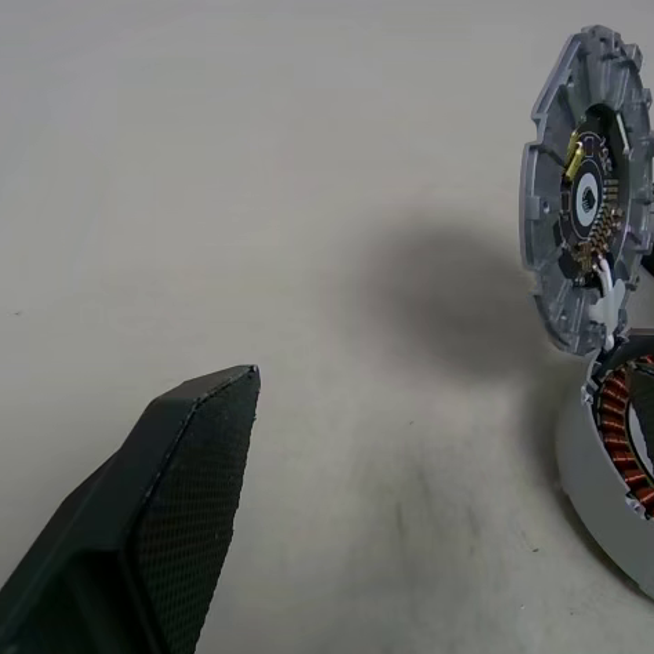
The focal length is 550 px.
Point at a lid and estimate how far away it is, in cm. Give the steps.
Location: (585, 178)
Endpoints: (575, 352), (601, 26)
Apparent size = √((601 - 575)² + (352 - 26)²) = 327 px
Physical size ≈ 7.5 cm
Depth = focal length · physical size / apparent size = 550 · 7.5 / 327 = 12.6 cm
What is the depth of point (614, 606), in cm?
12.8
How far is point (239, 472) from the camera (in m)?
0.092
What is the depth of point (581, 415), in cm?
12.7
